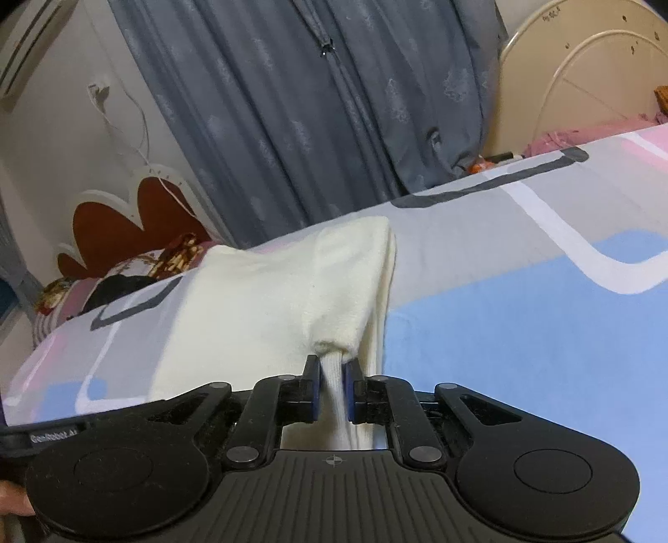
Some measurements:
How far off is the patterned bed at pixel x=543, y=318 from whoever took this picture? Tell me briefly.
Roughly 18.0 cm.
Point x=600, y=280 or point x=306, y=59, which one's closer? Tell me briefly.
Point x=600, y=280 sits closer.
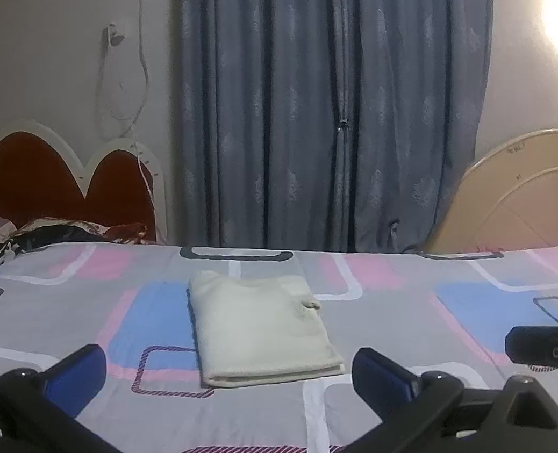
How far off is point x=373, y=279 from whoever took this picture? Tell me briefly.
Roughly 75.1 cm.
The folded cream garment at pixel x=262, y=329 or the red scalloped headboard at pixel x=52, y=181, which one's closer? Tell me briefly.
The folded cream garment sits closer.
